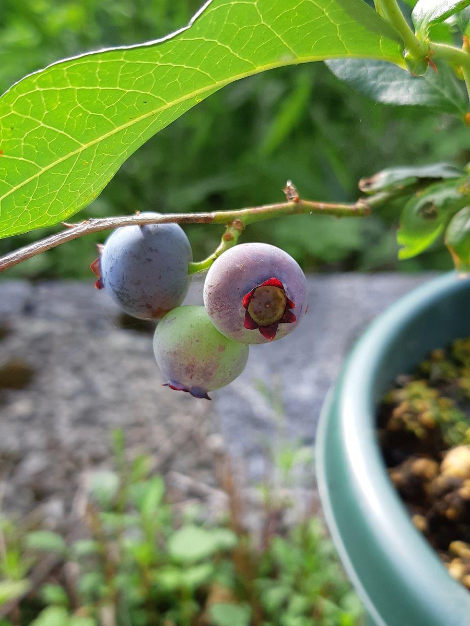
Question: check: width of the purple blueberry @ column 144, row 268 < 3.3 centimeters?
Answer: Yes.

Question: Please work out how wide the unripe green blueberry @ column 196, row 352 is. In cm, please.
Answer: Approximately 1.3 centimeters.

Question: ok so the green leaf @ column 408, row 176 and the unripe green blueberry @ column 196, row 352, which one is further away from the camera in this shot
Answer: The green leaf.

